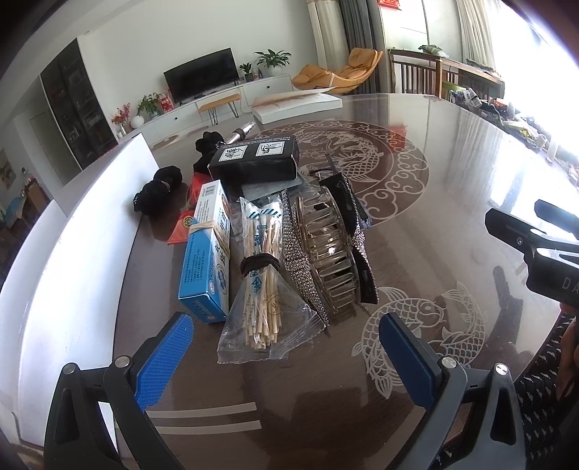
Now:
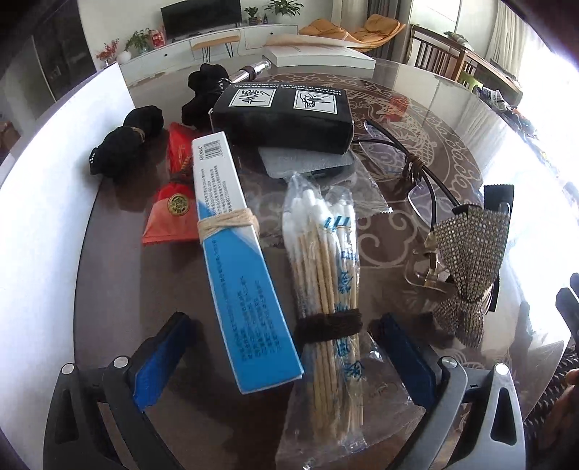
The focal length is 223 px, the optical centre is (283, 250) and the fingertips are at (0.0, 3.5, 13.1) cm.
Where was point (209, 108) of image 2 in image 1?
[208, 164]
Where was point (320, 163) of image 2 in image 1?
[279, 187]
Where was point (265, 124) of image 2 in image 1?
[240, 169]
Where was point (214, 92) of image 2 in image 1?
[213, 152]
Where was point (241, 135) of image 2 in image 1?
[229, 179]
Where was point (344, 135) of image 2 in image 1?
[290, 165]
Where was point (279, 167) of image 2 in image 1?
[253, 195]
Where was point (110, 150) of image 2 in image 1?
[148, 195]
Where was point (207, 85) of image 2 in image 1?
[209, 148]
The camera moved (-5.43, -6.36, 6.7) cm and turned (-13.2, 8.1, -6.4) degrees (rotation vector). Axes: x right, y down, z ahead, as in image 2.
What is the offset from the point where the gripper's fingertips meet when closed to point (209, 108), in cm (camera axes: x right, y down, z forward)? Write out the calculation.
Same point in image 1: (208, 164)
Lens distortion: too large to triangulate
Depth by eye ≈ 16.4 cm
Right of the camera ≈ -6.7 cm
Down from the camera ≈ -13.0 cm
From the fingertips = (right, down, depth) - fingertips = (-6.7, -13.0, 16.4) - (0.0, 3.5, 13.1) = (-6.7, -16.5, 3.3) cm
Would closing now pinch that exact spot? no
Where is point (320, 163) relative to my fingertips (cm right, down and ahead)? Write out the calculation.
Same point in image 1: (279, 187)
Lens distortion: small
Without the rotation = (279, 187) rotated by (13.2, -8.1, 6.4) degrees = (256, 124)
Parallax in x = 256 - 320 = -64 px
Pixels from centre = 256 - 283 = -27 px
Depth = (focal length * move right - pixels from centre * move ahead) / parallax = (223 * (-5.43) - (-27) * 6.7) / (-64) = (-1210.89 - (-180.9)) / (-64) = -1029.99 / (-64) = 16.1 cm
Right of the camera ≈ 2.9 cm
Down from the camera ≈ -6.7 cm
From the fingertips = (right, down, depth) - fingertips = (2.9, -6.7, 16.1) - (0.0, 3.5, 13.1) = (2.9, -10.2, 3.0) cm
Would closing now pinch that exact spot? no
